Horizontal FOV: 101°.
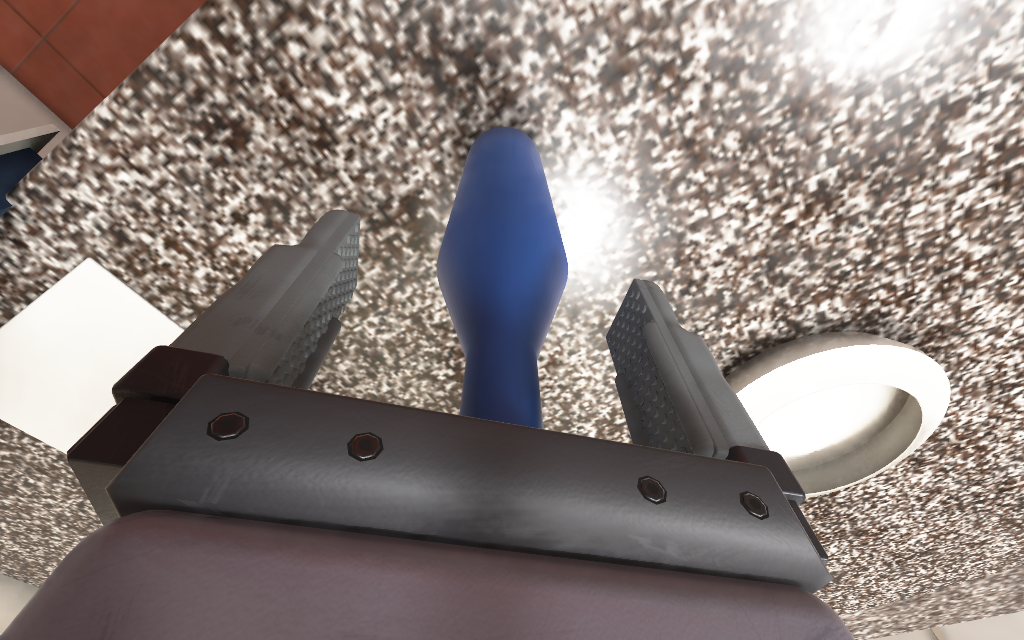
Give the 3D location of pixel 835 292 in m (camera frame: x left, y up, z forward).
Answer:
(-0.315, 0.027, 0.414)

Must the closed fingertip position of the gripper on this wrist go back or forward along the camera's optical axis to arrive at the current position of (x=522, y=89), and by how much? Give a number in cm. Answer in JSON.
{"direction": "forward", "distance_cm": 15.9}

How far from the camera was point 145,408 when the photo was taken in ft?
0.217

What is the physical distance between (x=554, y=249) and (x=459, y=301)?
0.049 metres

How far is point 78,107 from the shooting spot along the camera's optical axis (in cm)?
112.5

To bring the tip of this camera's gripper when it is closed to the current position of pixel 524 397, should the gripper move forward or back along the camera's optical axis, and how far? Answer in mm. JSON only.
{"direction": "back", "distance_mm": 36}

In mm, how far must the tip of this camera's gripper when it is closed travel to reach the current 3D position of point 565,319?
284

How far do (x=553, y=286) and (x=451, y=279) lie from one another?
0.133ft

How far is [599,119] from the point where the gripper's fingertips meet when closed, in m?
0.231

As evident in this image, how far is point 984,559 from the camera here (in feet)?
2.380

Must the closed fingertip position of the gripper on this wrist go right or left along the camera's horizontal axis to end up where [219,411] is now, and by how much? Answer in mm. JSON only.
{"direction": "left", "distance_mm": 34}

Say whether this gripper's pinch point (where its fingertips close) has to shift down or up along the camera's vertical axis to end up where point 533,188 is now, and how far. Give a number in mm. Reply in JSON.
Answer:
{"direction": "up", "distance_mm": 53}

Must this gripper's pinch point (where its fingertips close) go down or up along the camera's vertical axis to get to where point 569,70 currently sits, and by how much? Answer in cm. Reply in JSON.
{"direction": "up", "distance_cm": 16.5}

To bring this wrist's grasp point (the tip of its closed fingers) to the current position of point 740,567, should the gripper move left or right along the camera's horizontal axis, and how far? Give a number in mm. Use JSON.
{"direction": "right", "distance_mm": 38}

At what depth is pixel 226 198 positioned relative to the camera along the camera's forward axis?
1.169ft

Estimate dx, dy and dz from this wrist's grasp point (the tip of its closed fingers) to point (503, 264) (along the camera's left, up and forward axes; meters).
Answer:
(-0.003, 0.007, 0.005)

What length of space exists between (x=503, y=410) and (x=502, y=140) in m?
0.228

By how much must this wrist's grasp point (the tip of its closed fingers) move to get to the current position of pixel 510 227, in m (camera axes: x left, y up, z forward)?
(-0.006, 0.023, 0.019)

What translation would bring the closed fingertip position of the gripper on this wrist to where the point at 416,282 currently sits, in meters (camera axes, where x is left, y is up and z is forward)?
(0.085, 0.022, 0.251)

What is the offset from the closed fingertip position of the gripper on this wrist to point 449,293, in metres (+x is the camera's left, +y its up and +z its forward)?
(0.019, -0.003, 0.015)
